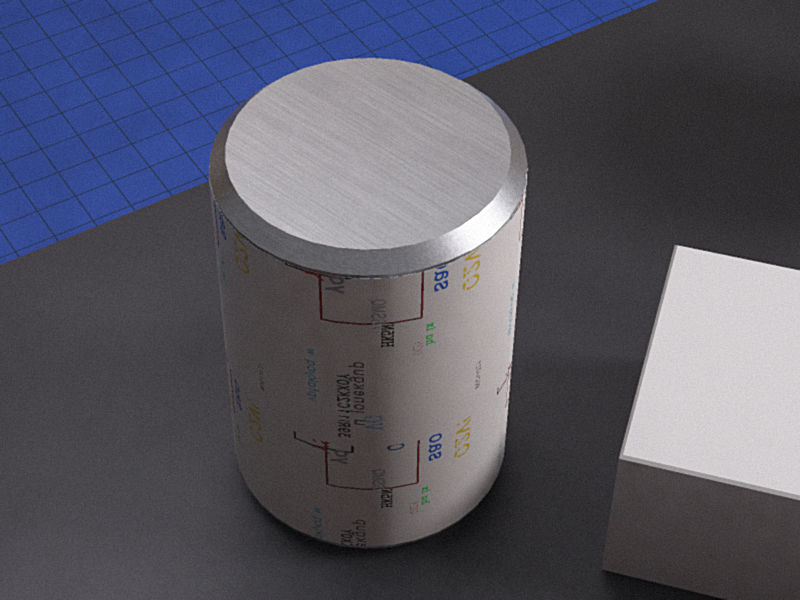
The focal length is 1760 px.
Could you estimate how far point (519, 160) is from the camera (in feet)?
1.332

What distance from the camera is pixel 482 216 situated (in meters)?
0.391

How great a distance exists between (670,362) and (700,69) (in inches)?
7.29

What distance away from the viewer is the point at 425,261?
385 millimetres

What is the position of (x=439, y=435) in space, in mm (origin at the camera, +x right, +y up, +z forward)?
(10, -33, 430)

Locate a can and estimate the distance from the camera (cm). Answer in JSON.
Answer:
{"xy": [368, 295], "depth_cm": 38.7}

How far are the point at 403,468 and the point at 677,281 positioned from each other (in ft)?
0.298

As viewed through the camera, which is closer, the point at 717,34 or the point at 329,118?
the point at 329,118

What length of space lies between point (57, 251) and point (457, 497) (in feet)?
0.523

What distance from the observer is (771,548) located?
16.96 inches

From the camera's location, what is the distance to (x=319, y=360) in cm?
40.6

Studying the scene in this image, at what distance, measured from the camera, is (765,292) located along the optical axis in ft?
1.511

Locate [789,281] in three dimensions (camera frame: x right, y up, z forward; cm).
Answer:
(10.3, 0.5, 46.3)

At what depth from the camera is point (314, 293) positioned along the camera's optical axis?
1.278 ft

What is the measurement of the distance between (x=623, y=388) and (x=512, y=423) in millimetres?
35

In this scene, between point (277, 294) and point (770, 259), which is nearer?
point (277, 294)

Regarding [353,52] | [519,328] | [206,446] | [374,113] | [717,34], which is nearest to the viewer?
[374,113]

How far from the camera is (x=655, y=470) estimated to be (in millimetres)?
422
